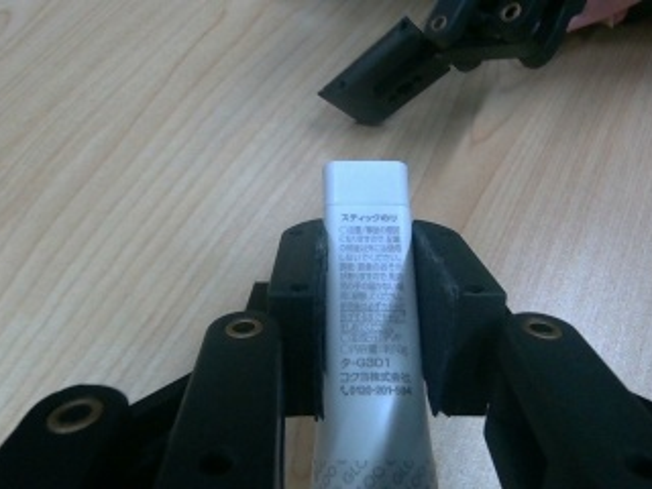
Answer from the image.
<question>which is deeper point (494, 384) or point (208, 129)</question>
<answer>Point (208, 129).</answer>
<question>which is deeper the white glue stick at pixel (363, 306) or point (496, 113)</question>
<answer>Point (496, 113).</answer>
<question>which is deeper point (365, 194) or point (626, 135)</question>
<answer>Point (626, 135).</answer>
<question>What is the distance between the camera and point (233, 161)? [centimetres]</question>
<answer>16.4 cm.</answer>
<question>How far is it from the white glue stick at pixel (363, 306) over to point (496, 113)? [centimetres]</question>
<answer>11.8 cm.</answer>
